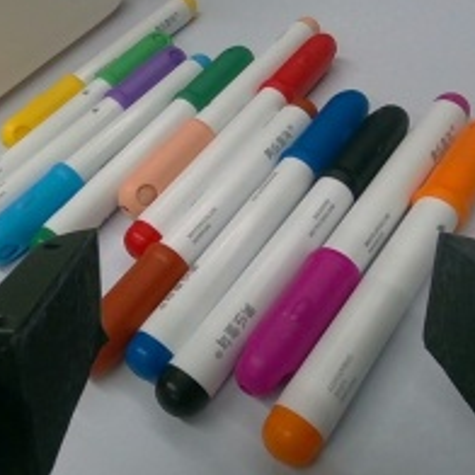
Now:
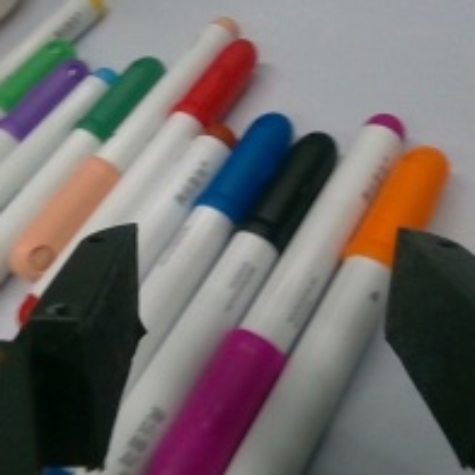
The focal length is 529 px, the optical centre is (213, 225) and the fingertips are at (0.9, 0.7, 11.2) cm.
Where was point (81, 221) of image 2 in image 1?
[181, 168]
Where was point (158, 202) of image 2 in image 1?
[249, 154]
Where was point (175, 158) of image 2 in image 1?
[264, 123]
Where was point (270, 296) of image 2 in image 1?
[349, 224]
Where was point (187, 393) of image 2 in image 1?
[275, 296]
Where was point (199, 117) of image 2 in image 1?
[285, 92]
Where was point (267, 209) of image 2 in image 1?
[346, 161]
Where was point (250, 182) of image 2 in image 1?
[331, 142]
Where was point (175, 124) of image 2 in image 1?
[264, 97]
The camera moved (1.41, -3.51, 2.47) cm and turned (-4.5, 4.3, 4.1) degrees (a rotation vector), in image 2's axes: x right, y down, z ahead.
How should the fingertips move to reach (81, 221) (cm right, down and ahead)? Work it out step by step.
In image 1: (181, 168)
Lens distortion: small
Without the rotation = (181, 168) rotated by (4.5, -4.3, -4.1) degrees = (135, 129)
Parallax in y = 129 - 221 = -92 px
Pixels from centre = 129 - 225 = -96 px
Depth = (focal length * move down - pixels from centre * move ahead) / parallax = (529 * (-3.51) - (-96) * 2.47) / (-92) = (-1856.79 - (-237.12)) / (-92) = -1619.67 / (-92) = 17.6 cm
Right of the camera = (x - centre x) * depth / focal length = (81 - 213) * 17.6 / 529 = -4.4 cm
Down from the camera = (y - centre y) * depth / focal length = (221 - 225) * 17.6 / 529 = -0.1 cm
Offset = (right, down, depth) - fingertips = (-4.4, -0.1, 17.6) - (0.9, 0.7, 11.2) = (-5.3, -0.8, 6.4) cm
Between the fingers? no
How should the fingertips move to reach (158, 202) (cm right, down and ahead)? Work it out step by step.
In image 1: (249, 154)
Lens distortion: small
Without the rotation = (249, 154) rotated by (4.5, -4.3, -4.1) degrees = (203, 110)
Parallax in y = 110 - 202 = -92 px
Pixels from centre = 110 - 225 = -115 px
Depth = (focal length * move down - pixels from centre * move ahead) / parallax = (529 * (-3.51) - (-115) * 2.47) / (-92) = (-1856.79 - (-284.05)) / (-92) = -1572.74 / (-92) = 17.1 cm
Right of the camera = (x - centre x) * depth / focal length = (158 - 213) * 17.1 / 529 = -1.8 cm
Down from the camera = (y - centre y) * depth / focal length = (202 - 225) * 17.1 / 529 = -0.7 cm
Offset = (right, down, depth) - fingertips = (-1.8, -0.7, 17.1) - (0.9, 0.7, 11.2) = (-2.7, -1.4, 5.9) cm
Between the fingers? no
